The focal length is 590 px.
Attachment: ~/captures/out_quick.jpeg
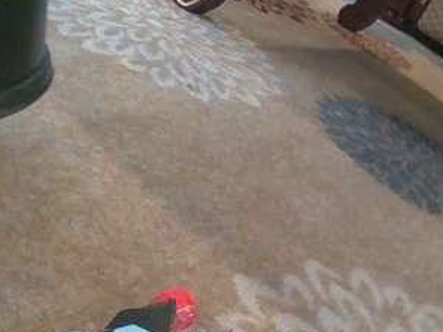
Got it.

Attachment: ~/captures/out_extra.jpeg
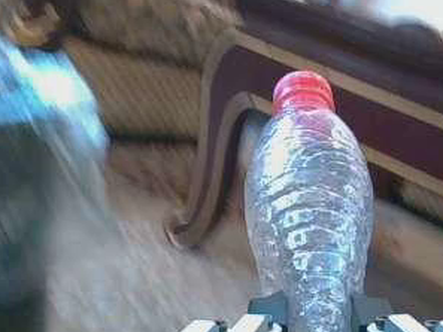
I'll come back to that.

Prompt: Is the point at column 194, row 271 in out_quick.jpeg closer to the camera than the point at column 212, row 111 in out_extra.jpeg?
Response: yes

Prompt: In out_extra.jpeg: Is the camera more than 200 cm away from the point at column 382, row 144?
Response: no

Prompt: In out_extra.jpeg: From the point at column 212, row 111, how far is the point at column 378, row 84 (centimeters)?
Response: 32.1

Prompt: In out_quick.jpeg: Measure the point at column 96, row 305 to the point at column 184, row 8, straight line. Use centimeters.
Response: 77.7

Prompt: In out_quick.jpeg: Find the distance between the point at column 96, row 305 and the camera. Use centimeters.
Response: 41.9

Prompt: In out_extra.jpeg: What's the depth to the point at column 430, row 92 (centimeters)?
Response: 84.3

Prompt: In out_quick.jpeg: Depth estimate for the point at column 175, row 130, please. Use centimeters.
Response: 68.6

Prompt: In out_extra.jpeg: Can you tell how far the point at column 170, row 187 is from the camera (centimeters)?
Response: 146.7

